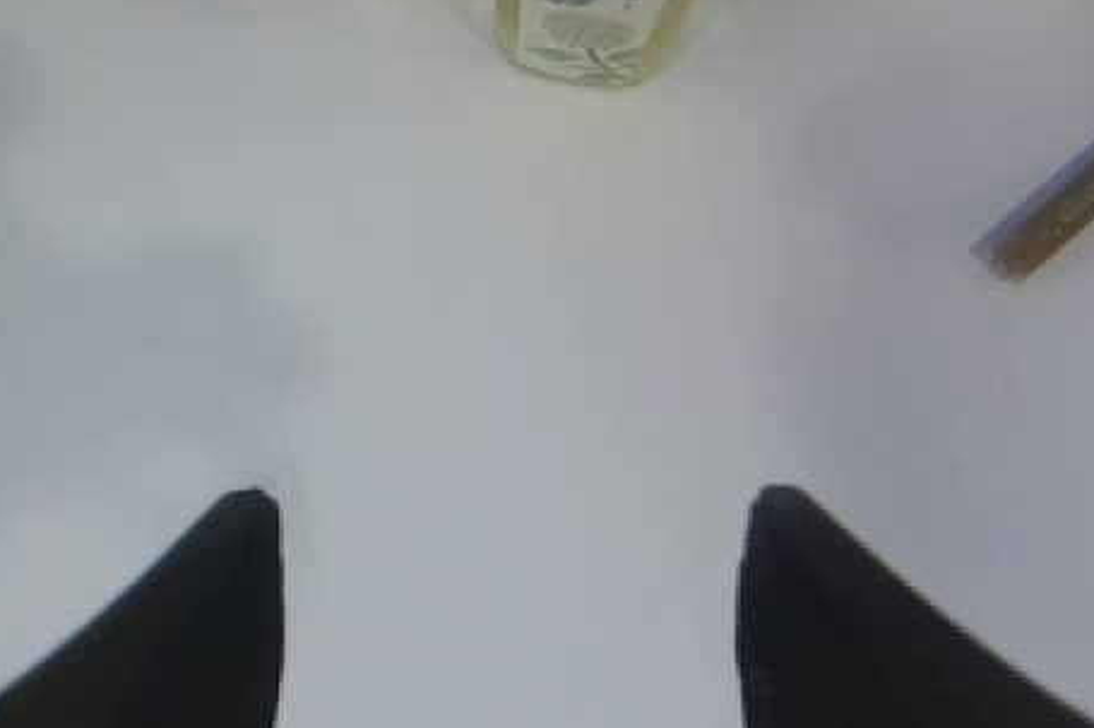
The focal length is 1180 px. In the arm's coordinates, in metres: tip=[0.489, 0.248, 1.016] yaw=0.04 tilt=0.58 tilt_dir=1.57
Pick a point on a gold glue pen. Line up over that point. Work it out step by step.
Gold glue pen: pixel (1042, 231)
Spot straight below the gripper: (472, 537)
Error right in the image ≈ 0.177 m
Error up in the image ≈ 0.096 m
Image right, in the arm's axes = (cos(yaw), sin(yaw)) = (cos(0.04), sin(0.04)) = (0.999, 0.040)
Image up, in the arm's axes = (-sin(yaw), cos(yaw)) = (-0.040, 0.999)
Move = error right * image right + error up * image up = 0.177 * (0.999, 0.040) + 0.096 * (-0.040, 0.999) = (0.173, 0.103) m
Goal = tip + move = (0.489, 0.248) + (0.173, 0.103) = (0.662, 0.351) m
Length of the move = sqrt(0.173^2 + 0.103^2) = 0.201 m
Already lined up (within 0.02 m)? 0.201 >= 0.02, so no
